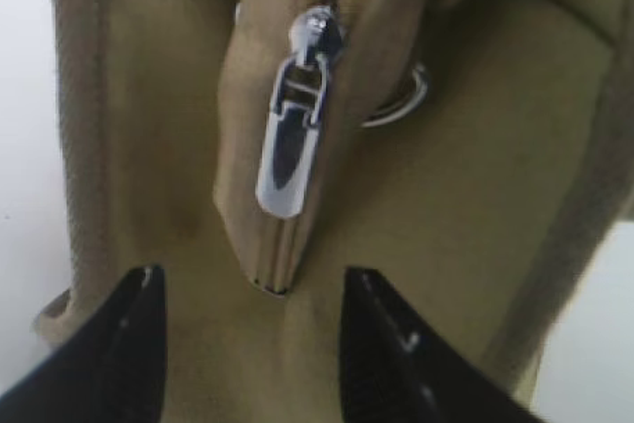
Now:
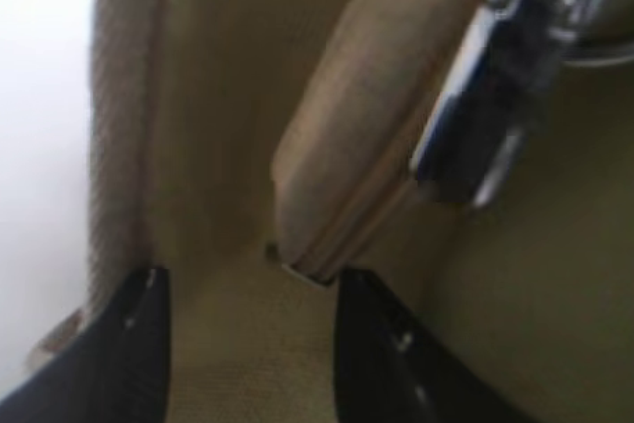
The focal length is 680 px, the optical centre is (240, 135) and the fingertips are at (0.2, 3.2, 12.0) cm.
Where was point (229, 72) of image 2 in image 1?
[157, 122]
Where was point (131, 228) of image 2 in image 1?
[99, 237]
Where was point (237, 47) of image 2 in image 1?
[160, 107]
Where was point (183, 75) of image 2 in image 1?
[123, 127]
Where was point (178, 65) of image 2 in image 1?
[118, 122]
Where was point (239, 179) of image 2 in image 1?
[175, 191]
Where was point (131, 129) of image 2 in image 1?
[91, 172]
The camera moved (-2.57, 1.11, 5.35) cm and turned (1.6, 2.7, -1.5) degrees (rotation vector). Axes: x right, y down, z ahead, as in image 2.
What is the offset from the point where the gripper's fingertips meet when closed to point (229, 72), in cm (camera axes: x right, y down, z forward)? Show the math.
Same point in image 1: (157, 122)
Lens distortion: small
With the camera's turn undone = (157, 122) rotated by (-1.6, -2.7, 1.5) degrees = (124, 138)
Shift in x = 124 - 229 = -105 px
Pixels from centre = 124 - 240 = -116 px
Depth = (focal length * move right - pixels from centre * move ahead) / shift = (680 * (-2.57) - (-116) * 5.35) / (-105) = (-1747.6 - (-620.6)) / (-105) = -1127 / (-105) = 10.7 cm
Right of the camera = (x - centre x) * depth / focal length = (229 - 240) * 10.7 / 680 = -0.2 cm
Down from the camera = (y - centre y) * depth / focal length = (72 - 135) * 10.7 / 680 = -1.0 cm
From the fingertips = (right, down, depth) - fingertips = (-0.2, -1.0, 10.7) - (0.2, 3.2, 12.0) = (-0.4, -4.2, -1.3) cm
Between the fingers? no
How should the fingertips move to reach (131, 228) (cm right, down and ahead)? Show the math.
Same point in image 1: (99, 237)
Lens distortion: small
With the camera's turn undone = (99, 237) rotated by (-1.6, -2.7, 1.5) degrees = (62, 254)
Shift in x = 62 - 131 = -69 px
Pixels from centre = 62 - 240 = -178 px
Depth = (focal length * move right - pixels from centre * move ahead) / shift = (680 * (-2.57) - (-178) * 5.35) / (-69) = (-1747.6 - (-952.3)) / (-69) = -795.3 / (-69) = 11.5 cm
Right of the camera = (x - centre x) * depth / focal length = (131 - 240) * 11.5 / 680 = -1.8 cm
Down from the camera = (y - centre y) * depth / focal length = (228 - 135) * 11.5 / 680 = 1.6 cm
From the fingertips = (right, down, depth) - fingertips = (-1.8, 1.6, 11.5) - (0.2, 3.2, 12.0) = (-2.0, -1.6, -0.5) cm
Between the fingers? maybe
